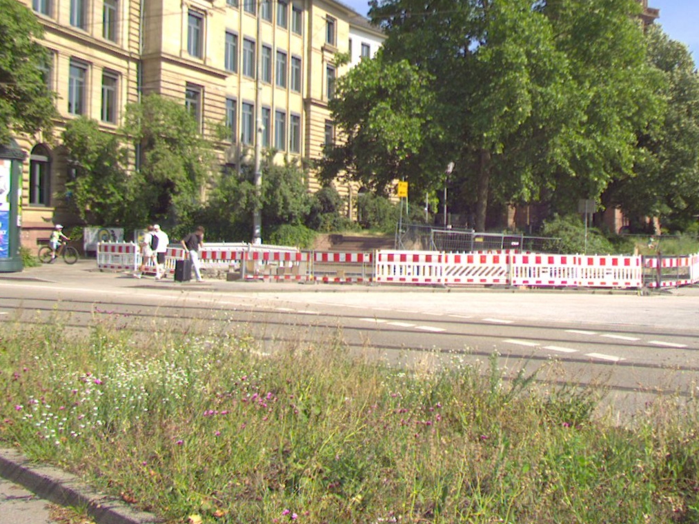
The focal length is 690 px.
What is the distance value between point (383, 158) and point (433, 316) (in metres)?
22.3

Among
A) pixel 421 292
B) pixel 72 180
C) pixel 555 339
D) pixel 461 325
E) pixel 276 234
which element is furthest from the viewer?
pixel 72 180

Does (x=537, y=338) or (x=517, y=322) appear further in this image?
(x=517, y=322)

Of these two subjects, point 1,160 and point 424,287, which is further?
point 1,160

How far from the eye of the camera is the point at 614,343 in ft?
32.3

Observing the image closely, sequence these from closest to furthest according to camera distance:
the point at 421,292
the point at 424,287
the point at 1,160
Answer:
the point at 421,292
the point at 424,287
the point at 1,160

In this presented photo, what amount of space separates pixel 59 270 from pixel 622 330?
23.4m

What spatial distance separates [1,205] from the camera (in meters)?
24.8

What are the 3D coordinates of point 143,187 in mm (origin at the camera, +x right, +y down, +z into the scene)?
(-10241, -3624, 34458)

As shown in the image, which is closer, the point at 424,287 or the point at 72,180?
the point at 424,287

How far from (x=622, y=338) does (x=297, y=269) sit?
15.8 m

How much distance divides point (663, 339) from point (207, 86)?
36816 mm

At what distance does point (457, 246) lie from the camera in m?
40.6

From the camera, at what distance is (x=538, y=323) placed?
1222 centimetres

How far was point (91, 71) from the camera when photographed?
36762 mm

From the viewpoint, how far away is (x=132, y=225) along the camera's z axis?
33.4 meters

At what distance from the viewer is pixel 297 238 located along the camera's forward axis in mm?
30934

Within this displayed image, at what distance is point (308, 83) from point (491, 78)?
22974mm

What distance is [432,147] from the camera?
110 feet

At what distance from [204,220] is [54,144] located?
7.03 m

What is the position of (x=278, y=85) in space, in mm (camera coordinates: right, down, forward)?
(-5145, -12568, 49673)

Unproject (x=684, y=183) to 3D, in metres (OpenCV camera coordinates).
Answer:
(20.19, -4.63, 40.66)

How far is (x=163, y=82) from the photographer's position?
129 feet
